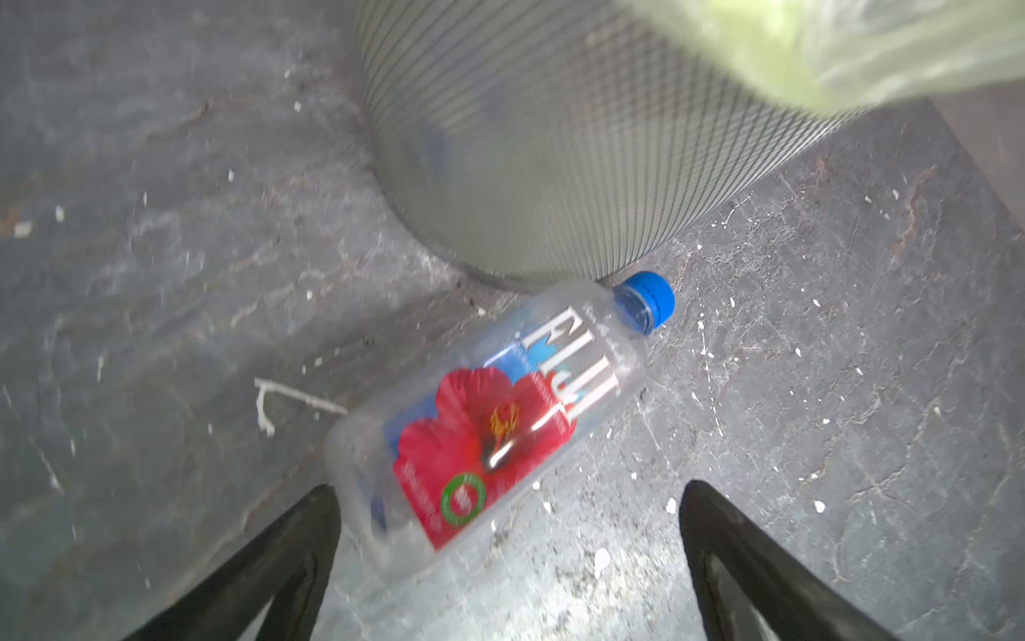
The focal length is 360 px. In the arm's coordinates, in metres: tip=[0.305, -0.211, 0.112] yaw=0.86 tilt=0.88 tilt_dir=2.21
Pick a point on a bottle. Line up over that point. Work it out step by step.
Bottle: pixel (488, 422)
Going straight down, the gripper lands at: (488, 499)
Error right in the picture ≈ 0.000 m
Error up in the picture ≈ 0.023 m
Picture right, in the arm's axes = (cos(yaw), sin(yaw)) = (cos(0.86), sin(0.86)) = (0.652, 0.758)
Picture up, in the arm's axes = (-sin(yaw), cos(yaw)) = (-0.758, 0.652)
Move = error right × picture right + error up × picture up = 0.000 × (0.652, 0.758) + 0.023 × (-0.758, 0.652) = (-0.017, 0.015) m
Target = tip + move = (0.305, -0.211) + (-0.017, 0.015) = (0.288, -0.196) m
Length of the move = √((-0.017)² + 0.015²) = 0.023 m
Lined up before the move (within 0.02 m)? 0.023 ≥ 0.02, so no
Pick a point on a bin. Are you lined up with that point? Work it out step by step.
Bin: pixel (555, 166)
Going straight down, the gripper lands at: (488, 499)
Error right in the picture ≈ 0.014 m
Error up in the picture ≈ 0.100 m
Picture right, in the arm's axes = (cos(yaw), sin(yaw)) = (cos(0.86), sin(0.86)) = (0.652, 0.758)
Picture up, in the arm's axes = (-sin(yaw), cos(yaw)) = (-0.758, 0.652)
Move = error right × picture right + error up × picture up = 0.014 × (0.652, 0.758) + 0.100 × (-0.758, 0.652) = (-0.067, 0.076) m
Target = tip + move = (0.305, -0.211) + (-0.067, 0.076) = (0.238, -0.135) m
Length of the move = √((-0.067)² + 0.076²) = 0.101 m
Lined up (within 0.02 m)? 0.101 ≥ 0.02, so no
